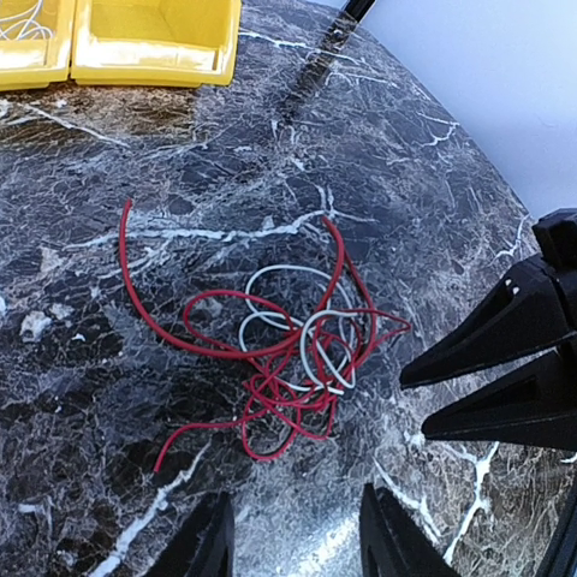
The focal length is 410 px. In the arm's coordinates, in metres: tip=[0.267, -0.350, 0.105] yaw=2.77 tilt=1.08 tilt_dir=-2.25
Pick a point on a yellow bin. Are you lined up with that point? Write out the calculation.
Yellow bin: pixel (142, 41)
Where the gripper would land if lowered vertically: (195, 515)
Offset right in the image ≈ -0.089 m
Offset up in the image ≈ 0.259 m
Image right, in the arm's axes = (cos(yaw), sin(yaw)) = (cos(2.77), sin(2.77)) = (-0.932, 0.363)
Image up, in the arm's axes = (-sin(yaw), cos(yaw)) = (-0.363, -0.932)
Move = offset right × image right + offset up × image up = -0.089 × (-0.932, 0.363) + 0.259 × (-0.363, -0.932) = (-0.011, -0.274) m
New position = tip + move = (0.267, -0.350) + (-0.011, -0.274) = (0.256, -0.624) m
Length of the move = √((-0.011)² + (-0.274)²) = 0.274 m
Lined up (within 0.02 m)? 0.274 ≥ 0.02, so no
